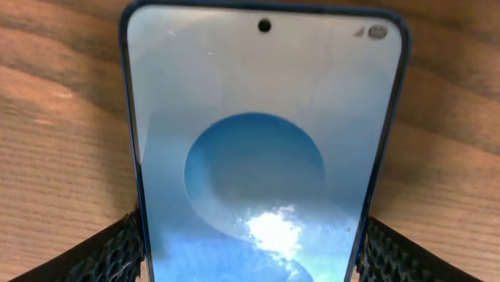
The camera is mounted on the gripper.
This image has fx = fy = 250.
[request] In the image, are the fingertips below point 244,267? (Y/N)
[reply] N.
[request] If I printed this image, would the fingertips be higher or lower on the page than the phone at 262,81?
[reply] Lower.
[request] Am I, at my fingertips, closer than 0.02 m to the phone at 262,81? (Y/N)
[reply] N.
